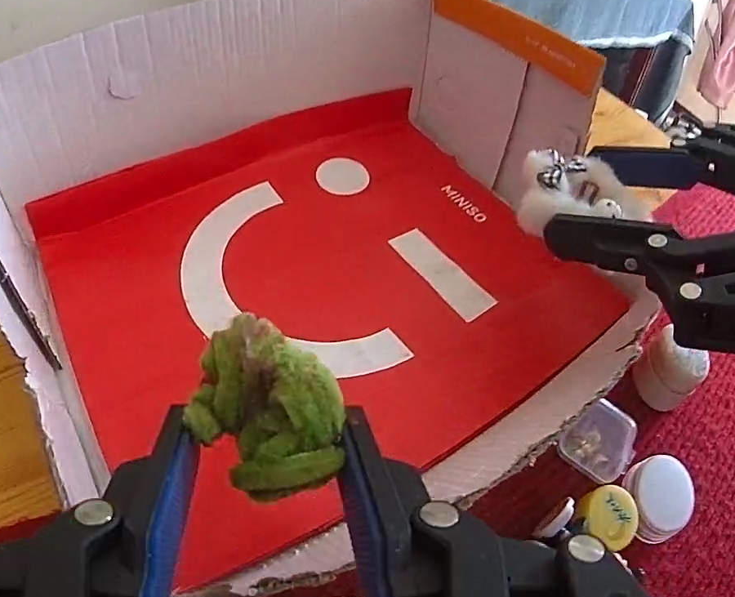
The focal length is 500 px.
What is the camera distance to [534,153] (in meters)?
0.20

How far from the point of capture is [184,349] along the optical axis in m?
0.21

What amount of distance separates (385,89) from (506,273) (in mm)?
147

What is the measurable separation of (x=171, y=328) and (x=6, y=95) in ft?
0.45

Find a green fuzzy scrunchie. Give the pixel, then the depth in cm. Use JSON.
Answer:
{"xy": [269, 418], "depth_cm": 10.2}

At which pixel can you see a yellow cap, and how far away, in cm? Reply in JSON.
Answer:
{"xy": [612, 515], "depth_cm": 17.6}

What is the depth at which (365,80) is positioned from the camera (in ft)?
0.98

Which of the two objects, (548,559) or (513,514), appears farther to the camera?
(513,514)

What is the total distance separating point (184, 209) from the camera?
26.0 centimetres

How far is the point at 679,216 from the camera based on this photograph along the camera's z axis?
1.110 feet

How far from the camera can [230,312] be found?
223mm

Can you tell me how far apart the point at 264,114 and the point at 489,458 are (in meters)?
0.22

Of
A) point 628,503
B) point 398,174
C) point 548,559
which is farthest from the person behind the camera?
point 398,174

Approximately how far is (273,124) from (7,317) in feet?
0.63

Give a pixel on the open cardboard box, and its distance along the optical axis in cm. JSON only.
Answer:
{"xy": [182, 86], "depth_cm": 23.0}

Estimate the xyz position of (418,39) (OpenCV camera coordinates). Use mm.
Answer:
(40, -167, 296)

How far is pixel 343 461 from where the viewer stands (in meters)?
0.10

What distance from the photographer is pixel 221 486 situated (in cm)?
16.9

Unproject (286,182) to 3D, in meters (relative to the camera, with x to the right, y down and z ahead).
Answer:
(-0.047, -0.068, 0.286)

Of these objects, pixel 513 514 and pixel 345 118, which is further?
pixel 345 118
